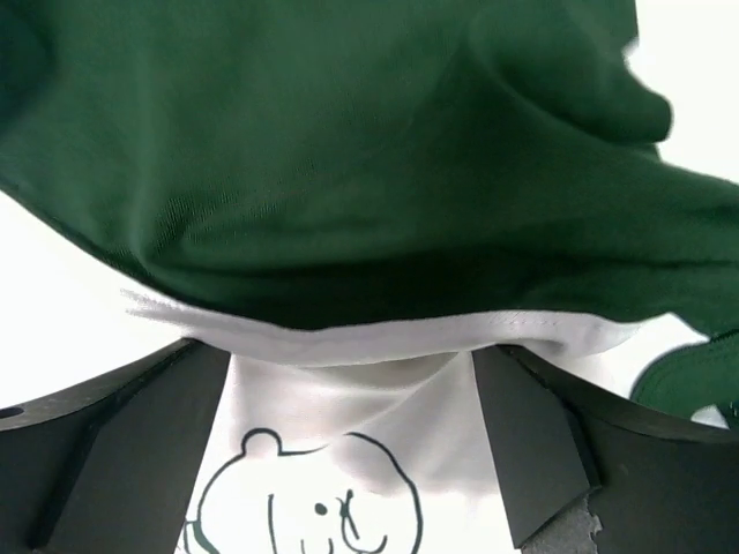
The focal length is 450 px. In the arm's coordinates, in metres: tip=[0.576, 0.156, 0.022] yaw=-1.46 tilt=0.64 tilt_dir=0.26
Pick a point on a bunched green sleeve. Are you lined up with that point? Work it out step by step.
Bunched green sleeve: at (348, 151)
Where the gripper would land if lowered vertically: (350, 334)
Error right in the image ≈ -0.001 m
Error up in the image ≈ 0.058 m
Image right, in the arm's axes = (cos(yaw), sin(yaw)) = (cos(-1.46), sin(-1.46)) = (0.111, -0.994)
Image up, in the arm's axes = (-sin(yaw), cos(yaw)) = (0.994, 0.111)
Move = error right · image right + error up · image up = -0.001 · (0.111, -0.994) + 0.058 · (0.994, 0.111) = (0.058, 0.007) m
Target = tip + move = (0.576, 0.156) + (0.058, 0.007) = (0.634, 0.163) m
Length of the move = √(0.058² + 0.007²) = 0.058 m
Lined up (within 0.02 m)? 0.058 ≥ 0.02, so no
